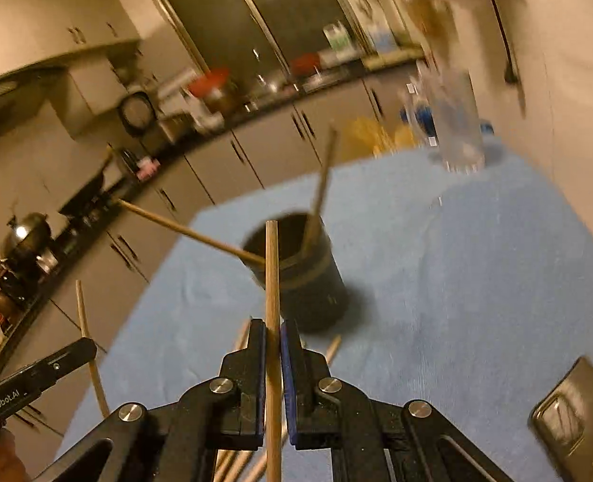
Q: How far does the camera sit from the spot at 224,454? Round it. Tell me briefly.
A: Its depth is about 8 in.
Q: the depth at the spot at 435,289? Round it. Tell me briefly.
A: Roughly 11 in.
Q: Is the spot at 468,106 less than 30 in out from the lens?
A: yes
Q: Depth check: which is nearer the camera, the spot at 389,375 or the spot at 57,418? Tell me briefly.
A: Going with the spot at 389,375.
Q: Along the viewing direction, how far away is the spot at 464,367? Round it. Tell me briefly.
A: Looks like 8 in.
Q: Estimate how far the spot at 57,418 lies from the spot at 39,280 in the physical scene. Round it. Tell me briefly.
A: It comes to 20 in.
